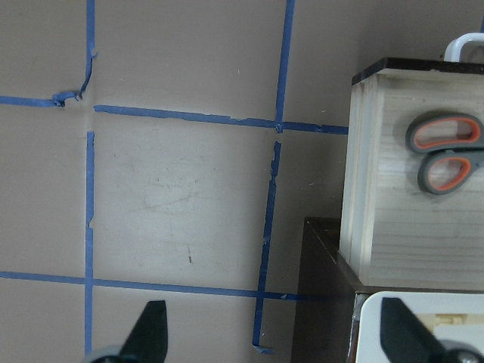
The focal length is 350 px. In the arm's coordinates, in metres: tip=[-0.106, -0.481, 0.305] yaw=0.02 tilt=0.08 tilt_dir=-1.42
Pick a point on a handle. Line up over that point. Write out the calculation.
Handle: pixel (434, 128)
Spot straight below the gripper: (250, 183)
Gap right in the picture ≈ 0.177 m
Gap up in the picture ≈ 0.072 m
Picture right, in the arm's axes = (cos(yaw), sin(yaw)) = (cos(0.02), sin(0.02)) = (1.000, 0.020)
Picture up, in the arm's axes = (-sin(yaw), cos(yaw)) = (-0.020, 1.000)
Move = gap right × picture right + gap up × picture up = 0.177 × (1.000, 0.020) + 0.072 × (-0.020, 1.000) = (0.176, 0.076) m
Target = tip + move = (-0.106, -0.481) + (0.176, 0.076) = (0.070, -0.405) m
Length of the move = √(0.176² + 0.076²) = 0.192 m
Lined up already (within 0.02 m)? 0.192 ≥ 0.02, so no
